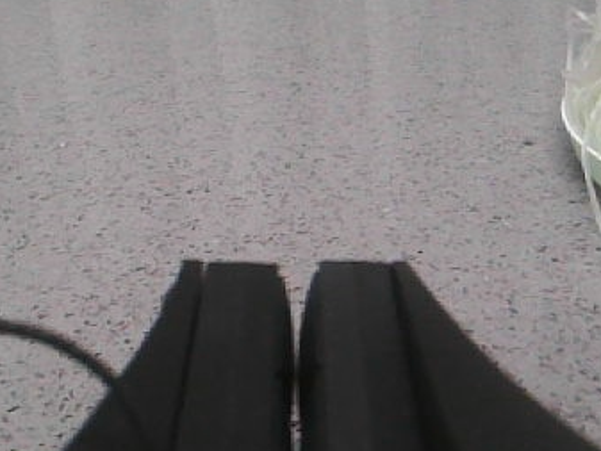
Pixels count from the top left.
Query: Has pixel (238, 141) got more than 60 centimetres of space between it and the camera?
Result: no
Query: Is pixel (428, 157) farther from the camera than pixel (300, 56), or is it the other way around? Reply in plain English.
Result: That's pixel (300, 56).
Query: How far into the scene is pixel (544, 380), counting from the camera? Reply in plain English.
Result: Looks like 25.0 centimetres.
